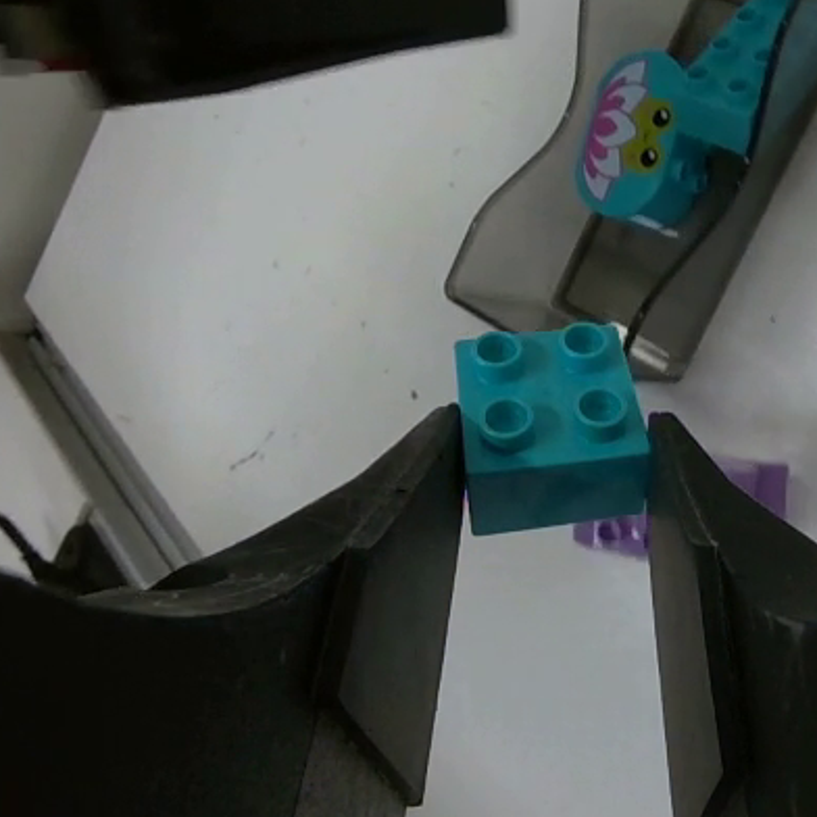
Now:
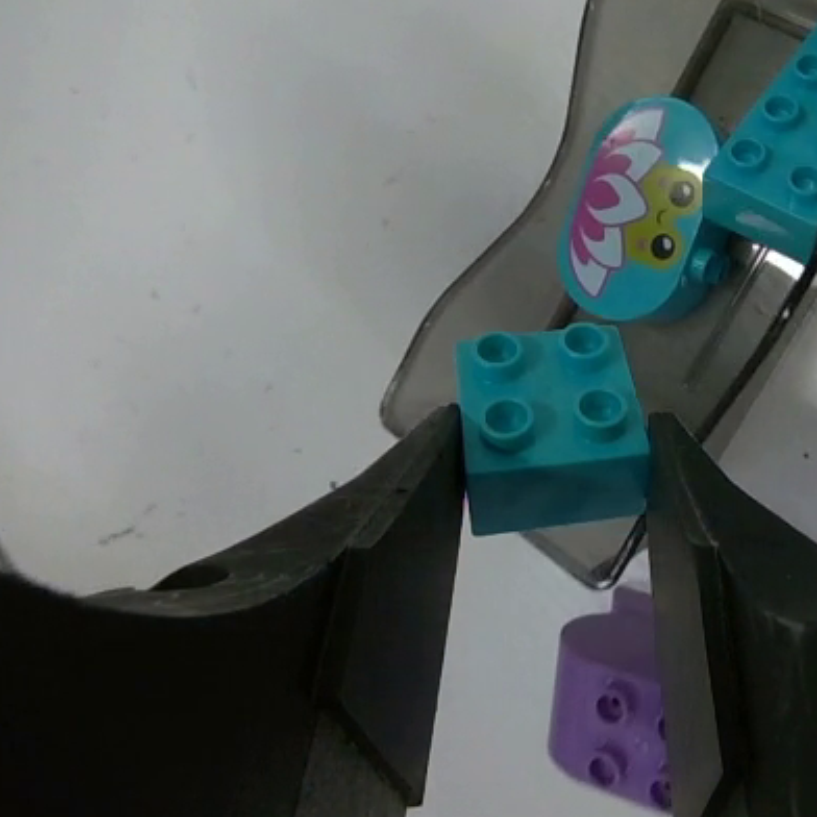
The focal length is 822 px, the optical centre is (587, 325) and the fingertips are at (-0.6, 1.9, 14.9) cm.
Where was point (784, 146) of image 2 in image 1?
[725, 68]
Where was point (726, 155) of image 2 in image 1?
[685, 79]
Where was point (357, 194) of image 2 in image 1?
[430, 166]
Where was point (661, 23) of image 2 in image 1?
[645, 2]
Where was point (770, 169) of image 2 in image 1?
[714, 83]
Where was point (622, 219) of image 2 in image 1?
[619, 142]
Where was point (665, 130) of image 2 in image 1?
[648, 74]
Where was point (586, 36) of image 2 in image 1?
[584, 10]
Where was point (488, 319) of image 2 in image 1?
[524, 226]
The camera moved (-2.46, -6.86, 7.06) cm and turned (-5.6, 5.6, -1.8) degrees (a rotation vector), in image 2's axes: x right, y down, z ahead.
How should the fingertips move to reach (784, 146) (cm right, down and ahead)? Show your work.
Same point in image 1: (725, 68)
Lens distortion: small
With the camera's turn undone = (725, 68) rotated by (5.6, -5.6, 1.8) degrees = (656, -16)
Parallax in y = -16 − 146 = -162 px
Pixels from centre = -16 − 325 = -341 px
Depth = (focal length × move down − pixels from centre × move ahead) / parallax = (822 × (-6.86) − (-341) × 7.06) / (-162) = (-5638.92 − (-2407.46)) / (-162) = -3231.46 / (-162) = 19.9 cm
Right of the camera = (x − centre x) × depth / focal length = (784 − 587) × 19.9 / 822 = 4.8 cm
Down from the camera = (y − centre y) × depth / focal length = (146 − 325) × 19.9 / 822 = -4.3 cm
Offset = (right, down, depth) − fingertips = (4.8, -4.3, 19.9) − (-0.6, 1.9, 14.9) = (5.4, -6.2, 5.0) cm
Between the fingers? no
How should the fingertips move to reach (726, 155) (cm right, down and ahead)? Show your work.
Same point in image 1: (685, 79)
Lens distortion: small
With the camera's turn undone = (685, 79) rotated by (5.6, -5.6, 1.8) degrees = (615, -7)
Parallax in y = -7 − 155 = -162 px
Pixels from centre = -7 − 325 = -332 px
Depth = (focal length × move down − pixels from centre × move ahead) / parallax = (822 × (-6.86) − (-332) × 7.06) / (-162) = (-5638.92 − (-2343.92)) / (-162) = -3295 / (-162) = 20.3 cm
Right of the camera = (x − centre x) × depth / focal length = (726 − 587) × 20.3 / 822 = 3.4 cm
Down from the camera = (y − centre y) × depth / focal length = (155 − 325) × 20.3 / 822 = -4.2 cm
Offset = (right, down, depth) − fingertips = (3.4, -4.2, 20.3) − (-0.6, 1.9, 14.9) = (4.0, -6.1, 5.4) cm
Between the fingers? no
